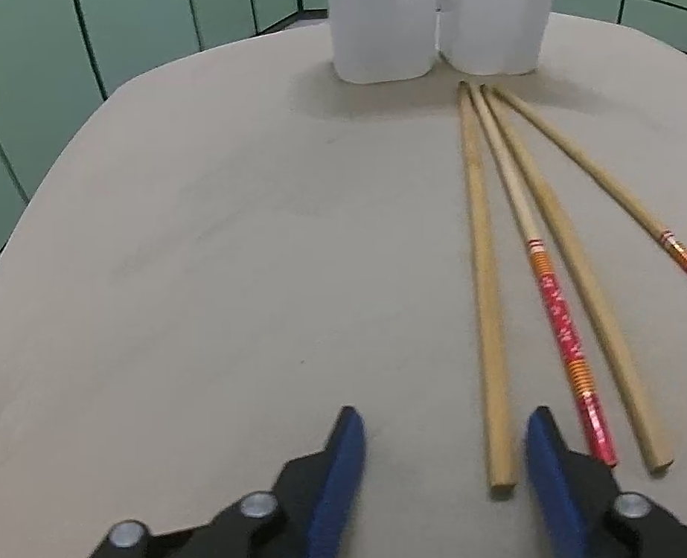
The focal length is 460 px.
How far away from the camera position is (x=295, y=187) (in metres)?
0.203

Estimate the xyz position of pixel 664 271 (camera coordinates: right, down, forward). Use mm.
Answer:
(119, -5, 141)

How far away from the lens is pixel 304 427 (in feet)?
0.410

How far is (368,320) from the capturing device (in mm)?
147

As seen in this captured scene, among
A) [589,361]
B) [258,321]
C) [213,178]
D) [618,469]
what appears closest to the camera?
[618,469]

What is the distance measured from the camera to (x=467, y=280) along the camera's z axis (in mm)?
152

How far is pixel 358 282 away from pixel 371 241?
2.1cm

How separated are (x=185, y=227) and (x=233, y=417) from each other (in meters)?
0.099

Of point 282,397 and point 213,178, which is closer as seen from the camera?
point 282,397

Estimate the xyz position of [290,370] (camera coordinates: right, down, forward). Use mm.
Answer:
(-17, 28, 139)

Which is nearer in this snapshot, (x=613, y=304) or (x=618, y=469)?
(x=618, y=469)

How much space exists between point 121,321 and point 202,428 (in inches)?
2.53

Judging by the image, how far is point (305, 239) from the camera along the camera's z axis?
0.178m

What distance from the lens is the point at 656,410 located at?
107 mm

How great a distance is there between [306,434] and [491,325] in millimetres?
64

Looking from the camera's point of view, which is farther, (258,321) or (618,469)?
(258,321)

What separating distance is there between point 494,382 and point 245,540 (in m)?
0.080

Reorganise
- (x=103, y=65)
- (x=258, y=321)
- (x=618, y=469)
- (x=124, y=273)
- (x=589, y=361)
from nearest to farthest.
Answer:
1. (x=618, y=469)
2. (x=589, y=361)
3. (x=258, y=321)
4. (x=124, y=273)
5. (x=103, y=65)

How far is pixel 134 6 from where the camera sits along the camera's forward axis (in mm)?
1275

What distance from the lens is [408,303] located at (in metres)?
0.149

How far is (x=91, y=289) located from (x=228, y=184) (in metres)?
0.082

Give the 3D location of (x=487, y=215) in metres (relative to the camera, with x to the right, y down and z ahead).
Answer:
(0.055, -0.025, 0.170)

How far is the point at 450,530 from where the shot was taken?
9.8 cm
